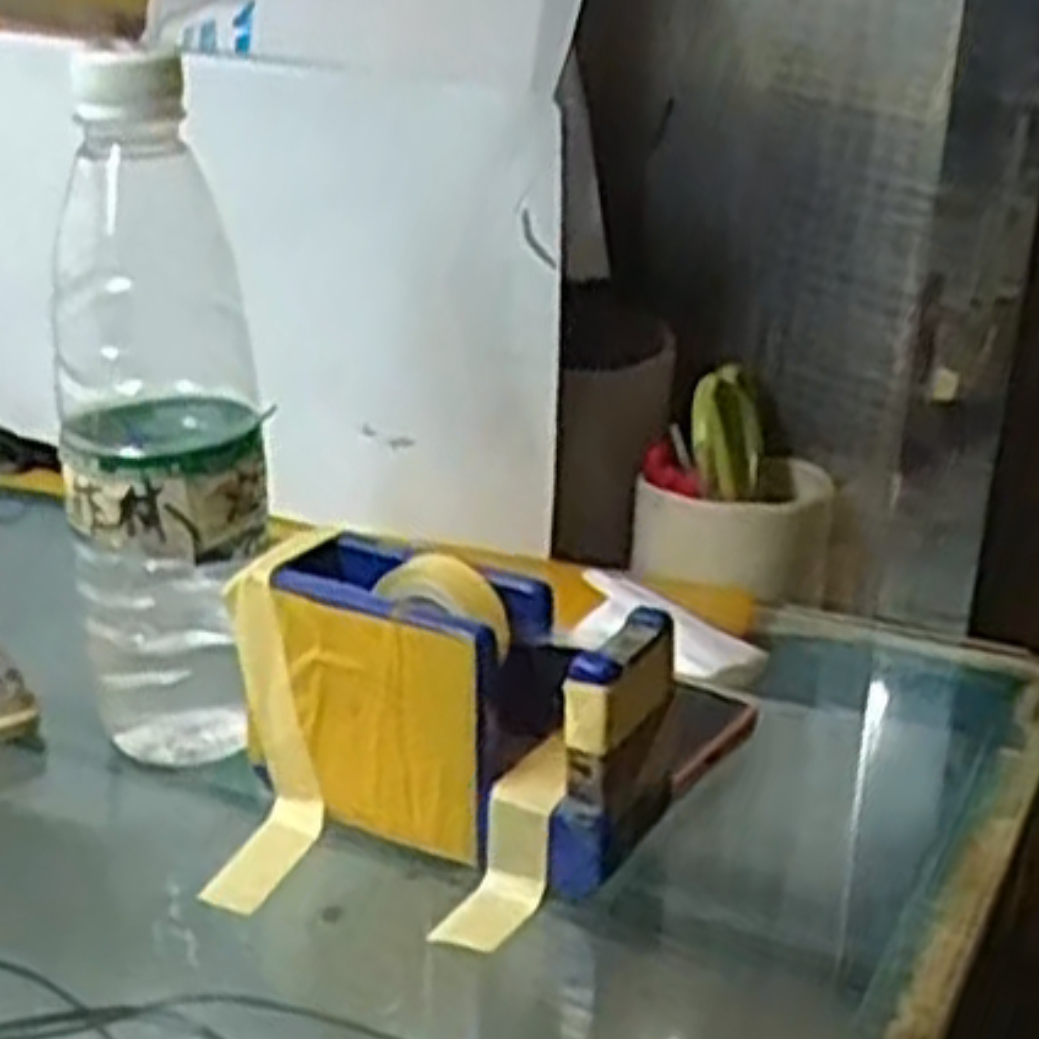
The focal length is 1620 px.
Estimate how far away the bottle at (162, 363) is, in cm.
52.6
